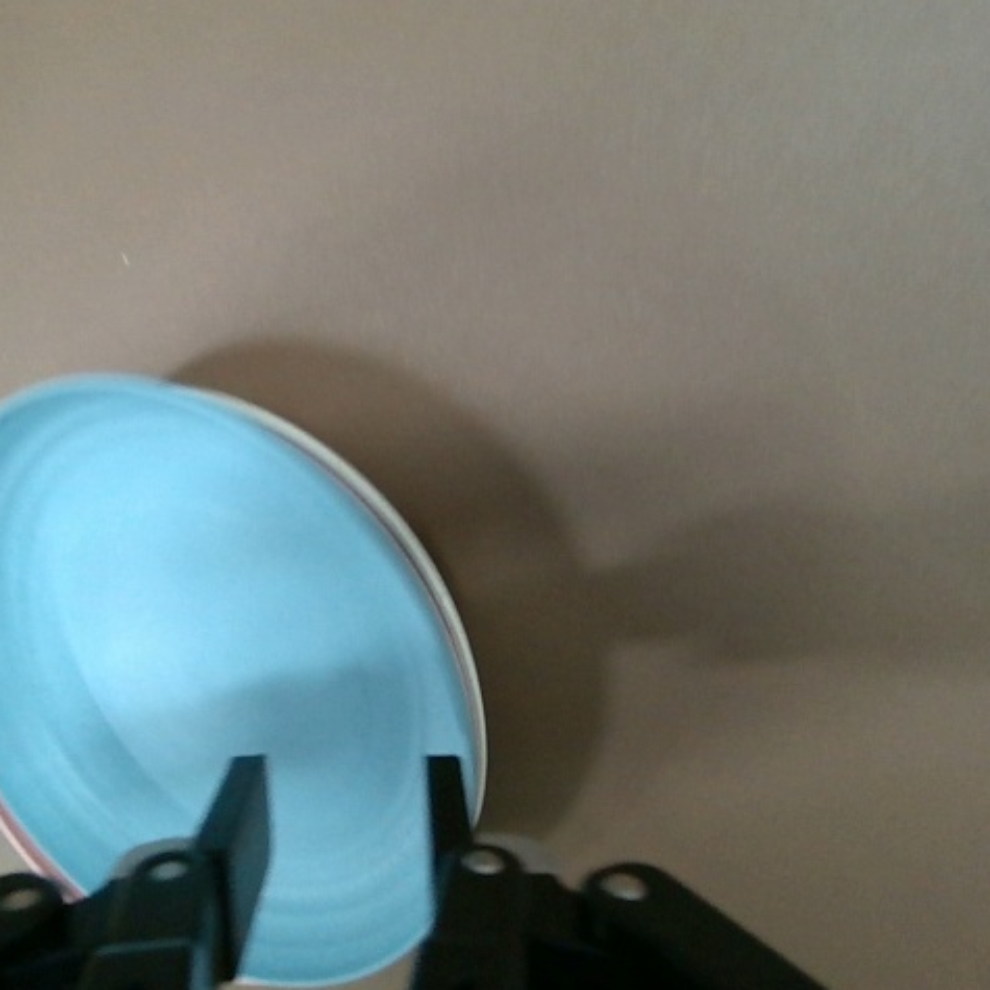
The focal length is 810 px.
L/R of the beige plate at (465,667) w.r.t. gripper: right
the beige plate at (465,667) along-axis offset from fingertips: 0.029 m
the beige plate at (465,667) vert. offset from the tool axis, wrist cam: 0.017 m up
